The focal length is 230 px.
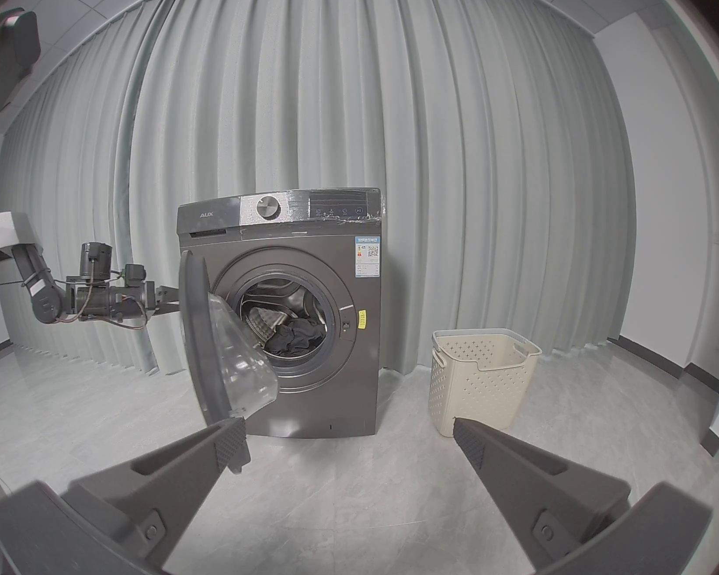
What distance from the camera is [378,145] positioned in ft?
3.115

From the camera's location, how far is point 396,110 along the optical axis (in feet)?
3.023

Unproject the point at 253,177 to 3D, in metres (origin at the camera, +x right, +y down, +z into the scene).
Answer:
(-0.498, -0.540, 0.973)

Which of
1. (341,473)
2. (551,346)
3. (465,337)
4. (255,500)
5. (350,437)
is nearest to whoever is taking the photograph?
(255,500)

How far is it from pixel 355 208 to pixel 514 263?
0.991 metres

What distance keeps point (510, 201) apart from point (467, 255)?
384 mm

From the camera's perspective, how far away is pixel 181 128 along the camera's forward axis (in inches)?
32.43

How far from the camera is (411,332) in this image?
44.97 inches

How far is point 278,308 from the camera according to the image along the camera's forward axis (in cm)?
90.6

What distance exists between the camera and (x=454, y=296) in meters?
1.093

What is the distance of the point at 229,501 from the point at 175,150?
1.503m

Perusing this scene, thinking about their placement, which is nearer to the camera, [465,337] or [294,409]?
[294,409]

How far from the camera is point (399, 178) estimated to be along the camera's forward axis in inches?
39.37

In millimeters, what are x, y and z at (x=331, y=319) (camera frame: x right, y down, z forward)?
(-79, 91, 638)

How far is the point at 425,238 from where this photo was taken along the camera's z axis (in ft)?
3.539

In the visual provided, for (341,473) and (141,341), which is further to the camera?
(141,341)

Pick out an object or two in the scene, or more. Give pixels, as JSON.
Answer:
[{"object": "door", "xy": [196, 338]}]

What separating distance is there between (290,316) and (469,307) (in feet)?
2.901
